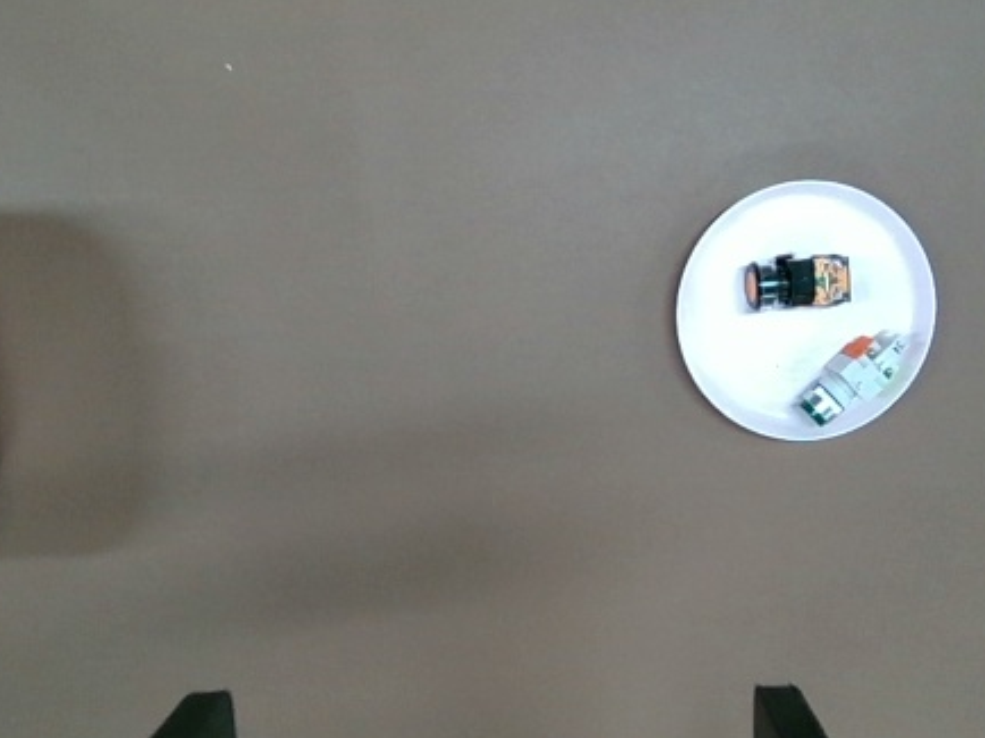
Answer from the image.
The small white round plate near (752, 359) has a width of 18.6 centimetres.
